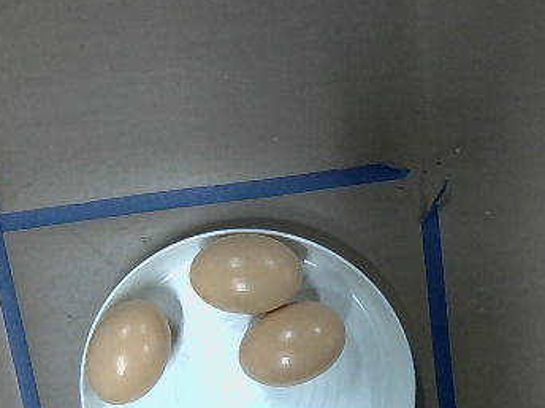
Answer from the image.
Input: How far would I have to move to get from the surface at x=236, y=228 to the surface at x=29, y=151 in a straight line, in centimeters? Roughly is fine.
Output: 12 centimeters
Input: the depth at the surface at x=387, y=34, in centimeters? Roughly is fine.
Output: 39 centimeters
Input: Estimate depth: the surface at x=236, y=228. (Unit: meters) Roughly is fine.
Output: 0.39 meters
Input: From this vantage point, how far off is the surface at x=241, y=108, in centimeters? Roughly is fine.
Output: 40 centimeters
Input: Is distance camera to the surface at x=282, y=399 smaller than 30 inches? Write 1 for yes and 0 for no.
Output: 1
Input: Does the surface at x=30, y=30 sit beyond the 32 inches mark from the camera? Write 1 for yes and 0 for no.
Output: 0
